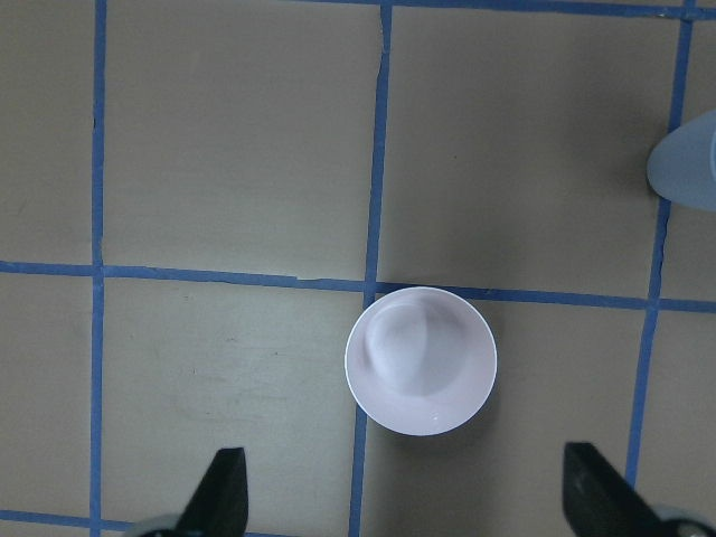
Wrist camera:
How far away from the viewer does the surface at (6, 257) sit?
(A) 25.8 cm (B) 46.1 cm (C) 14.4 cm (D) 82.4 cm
B
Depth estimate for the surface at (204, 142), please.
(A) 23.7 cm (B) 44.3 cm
B
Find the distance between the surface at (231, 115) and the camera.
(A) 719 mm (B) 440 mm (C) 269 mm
B
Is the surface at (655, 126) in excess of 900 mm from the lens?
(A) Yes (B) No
B
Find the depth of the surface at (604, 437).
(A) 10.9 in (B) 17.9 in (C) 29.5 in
B
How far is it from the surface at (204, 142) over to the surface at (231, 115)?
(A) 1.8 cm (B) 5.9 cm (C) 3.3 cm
C
